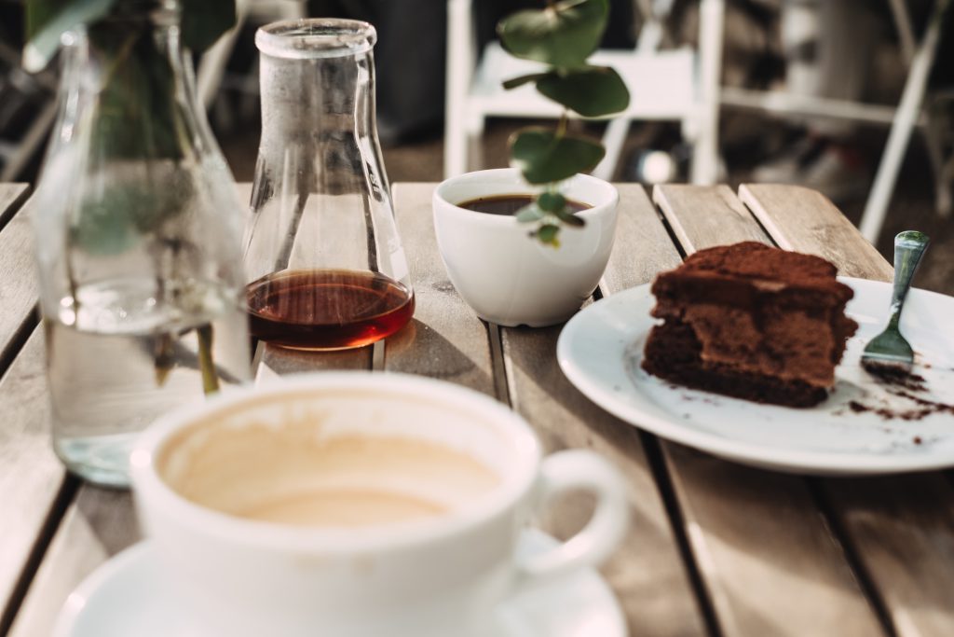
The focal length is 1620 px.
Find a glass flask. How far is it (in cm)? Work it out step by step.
Position in the image: (321, 194)
Opposite edges: (313, 19), (330, 349)
Apparent span = √((330 − 313)² + (349 − 19)²) = 330 px
Physical span ≈ 15.4 cm
Depth = focal length × physical span / apparent span = 1620 × 15.4 / 330 = 75.6 cm
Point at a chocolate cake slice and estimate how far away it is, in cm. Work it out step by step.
Position in the image: (751, 324)
Opposite edges: (653, 314), (856, 327)
Apparent span = √((856 − 653)² + (327 − 314)²) = 203 px
Physical span ≈ 9.1 cm
Depth = focal length × physical span / apparent span = 1620 × 9.1 / 203 = 72.6 cm
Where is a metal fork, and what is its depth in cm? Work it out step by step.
Position in the image: (892, 339)
Opposite edges: (882, 373), (915, 230)
Apparent span = √((915 − 882)² + (373 − 230)²) = 147 px
Physical span ≈ 6.9 cm
Depth = focal length × physical span / apparent span = 1620 × 6.9 / 147 = 76.0 cm
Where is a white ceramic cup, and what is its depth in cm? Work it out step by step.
Position in the image: (517, 256)
Opposite edges: (437, 237), (606, 260)
Apparent span = √((606 − 437)² + (260 − 237)²) = 171 px
Physical span ≈ 8.3 cm
Depth = focal length × physical span / apparent span = 1620 × 8.3 / 171 = 78.6 cm
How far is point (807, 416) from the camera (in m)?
0.708
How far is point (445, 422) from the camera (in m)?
0.566
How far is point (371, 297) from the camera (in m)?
0.766
